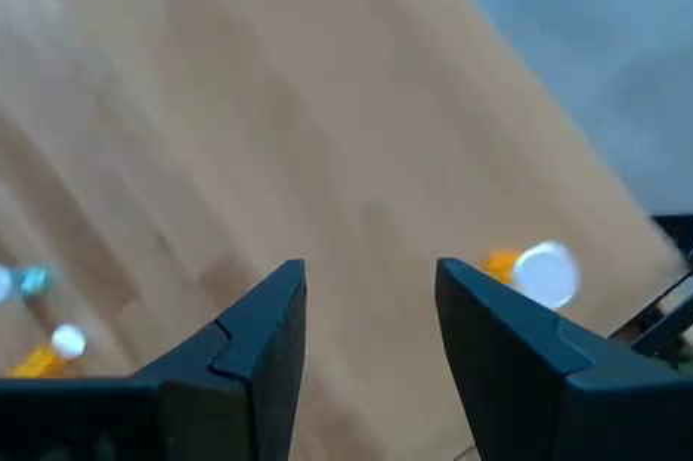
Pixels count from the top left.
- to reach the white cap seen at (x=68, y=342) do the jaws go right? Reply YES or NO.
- NO
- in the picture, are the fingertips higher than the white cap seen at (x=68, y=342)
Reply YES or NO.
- YES
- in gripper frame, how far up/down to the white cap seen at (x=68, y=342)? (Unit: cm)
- down by 20.2 centimeters
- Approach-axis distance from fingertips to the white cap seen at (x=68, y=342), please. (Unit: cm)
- 23.8 centimeters
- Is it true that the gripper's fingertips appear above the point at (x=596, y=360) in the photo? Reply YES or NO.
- YES
